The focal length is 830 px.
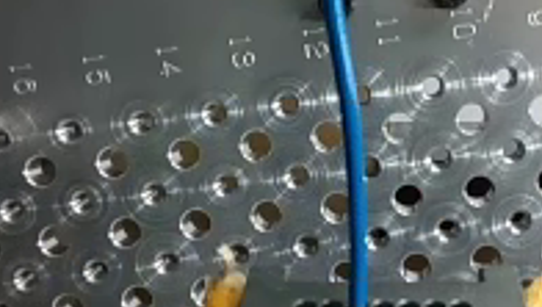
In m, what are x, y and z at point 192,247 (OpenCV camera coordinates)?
(-0.022, 0.027, 0.238)

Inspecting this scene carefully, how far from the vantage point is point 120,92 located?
0.234 meters

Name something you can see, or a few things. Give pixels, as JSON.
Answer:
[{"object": "blue cable", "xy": [352, 114]}]

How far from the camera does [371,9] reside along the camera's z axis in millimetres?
222

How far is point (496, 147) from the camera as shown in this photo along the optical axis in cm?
22.2

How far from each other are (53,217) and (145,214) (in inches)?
1.01

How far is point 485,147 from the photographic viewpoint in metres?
0.223

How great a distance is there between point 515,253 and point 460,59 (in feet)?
0.184

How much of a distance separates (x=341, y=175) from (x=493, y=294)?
117 millimetres

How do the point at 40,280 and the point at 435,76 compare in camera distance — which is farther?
the point at 40,280

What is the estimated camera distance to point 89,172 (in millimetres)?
239

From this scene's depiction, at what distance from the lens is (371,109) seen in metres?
0.226

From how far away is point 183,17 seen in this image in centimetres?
22.9

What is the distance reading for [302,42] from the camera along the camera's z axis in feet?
0.741

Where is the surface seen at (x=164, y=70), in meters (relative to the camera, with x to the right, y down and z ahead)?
(-0.028, -0.022, 0.232)

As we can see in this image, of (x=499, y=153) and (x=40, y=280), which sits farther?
(x=40, y=280)

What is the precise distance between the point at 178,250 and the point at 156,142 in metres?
0.031
